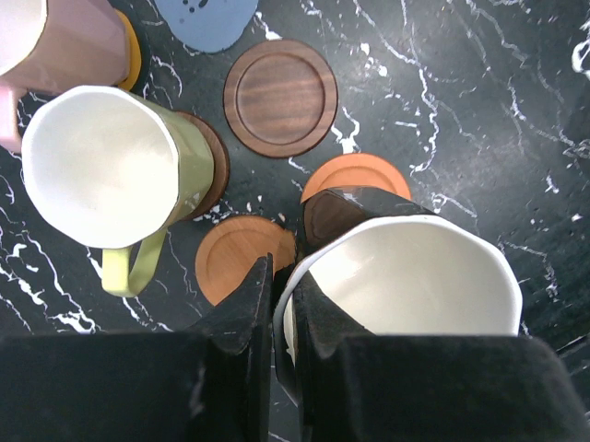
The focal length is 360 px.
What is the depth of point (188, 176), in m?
0.199
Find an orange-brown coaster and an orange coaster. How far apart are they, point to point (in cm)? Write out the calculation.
Orange-brown coaster: at (230, 249), depth ≈ 30.3 cm
Orange coaster: at (353, 169), depth ≈ 28.8 cm
Gap across the image ≈ 11.9 cm
Depth gap = 30.3 - 28.8 = 1.5 cm
Straight-line distance = √(gap across the image² + depth gap²) = √(11.9² + 1.5²) = 12.0 cm
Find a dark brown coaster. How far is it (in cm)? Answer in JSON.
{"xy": [216, 192], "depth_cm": 29.4}
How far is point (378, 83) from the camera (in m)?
0.280
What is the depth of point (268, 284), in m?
0.114
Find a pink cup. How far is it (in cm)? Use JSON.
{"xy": [60, 45], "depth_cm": 19.1}
